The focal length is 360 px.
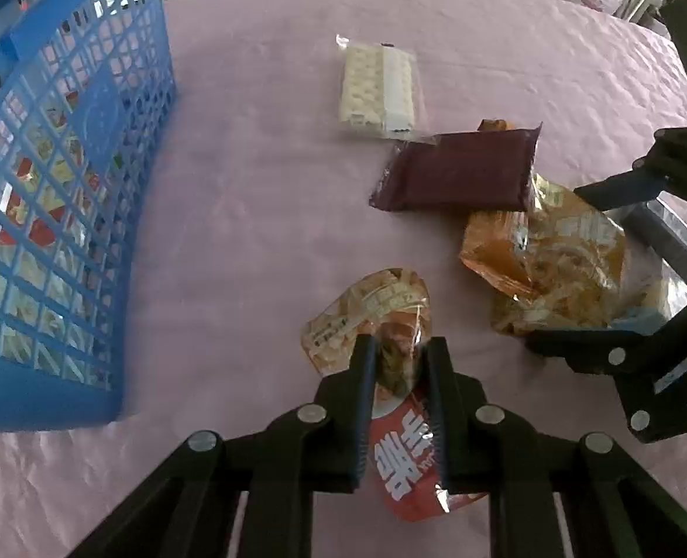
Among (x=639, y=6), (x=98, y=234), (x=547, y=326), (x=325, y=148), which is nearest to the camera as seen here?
(x=98, y=234)

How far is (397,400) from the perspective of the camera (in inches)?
4.24

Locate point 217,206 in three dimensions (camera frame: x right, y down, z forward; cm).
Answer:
(-6.5, -3.5, 17.4)

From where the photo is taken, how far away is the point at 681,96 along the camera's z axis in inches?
9.31

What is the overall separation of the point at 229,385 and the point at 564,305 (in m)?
0.152

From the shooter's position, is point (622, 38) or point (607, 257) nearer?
point (607, 257)

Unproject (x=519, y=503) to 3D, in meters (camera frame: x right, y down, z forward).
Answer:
(0.029, 0.041, 0.049)

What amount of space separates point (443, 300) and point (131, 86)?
0.180m

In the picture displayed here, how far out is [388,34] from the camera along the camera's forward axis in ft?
0.778

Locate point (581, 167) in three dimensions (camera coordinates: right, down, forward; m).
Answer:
(0.154, -0.072, 0.188)

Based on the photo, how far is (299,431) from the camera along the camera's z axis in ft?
0.246

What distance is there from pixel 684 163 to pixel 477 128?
4.68 inches

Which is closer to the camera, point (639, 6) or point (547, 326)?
point (547, 326)

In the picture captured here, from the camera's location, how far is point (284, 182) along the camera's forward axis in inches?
7.06

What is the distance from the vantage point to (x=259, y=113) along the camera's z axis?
0.200 meters

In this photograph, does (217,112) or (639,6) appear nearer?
(217,112)

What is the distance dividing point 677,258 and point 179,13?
1.565 ft

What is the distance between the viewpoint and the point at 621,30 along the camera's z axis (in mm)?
286

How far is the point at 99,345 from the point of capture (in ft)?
0.389

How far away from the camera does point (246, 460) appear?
0.072 meters

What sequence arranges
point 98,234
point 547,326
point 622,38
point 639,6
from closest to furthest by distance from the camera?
point 98,234 < point 547,326 < point 622,38 < point 639,6

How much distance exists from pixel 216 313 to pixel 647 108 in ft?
1.281

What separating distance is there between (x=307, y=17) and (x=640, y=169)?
280mm
